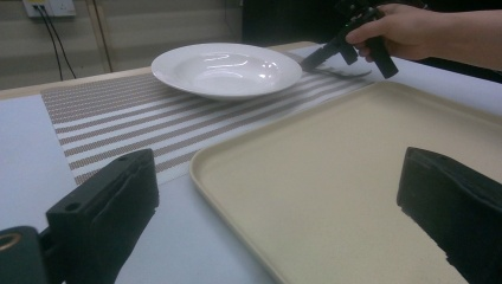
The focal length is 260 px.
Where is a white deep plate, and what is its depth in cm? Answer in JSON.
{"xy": [221, 71], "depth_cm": 42.0}
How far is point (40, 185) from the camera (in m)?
0.208
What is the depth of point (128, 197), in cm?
7.2
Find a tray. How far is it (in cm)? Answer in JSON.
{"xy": [297, 180], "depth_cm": 22.7}
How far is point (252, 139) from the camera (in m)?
0.270
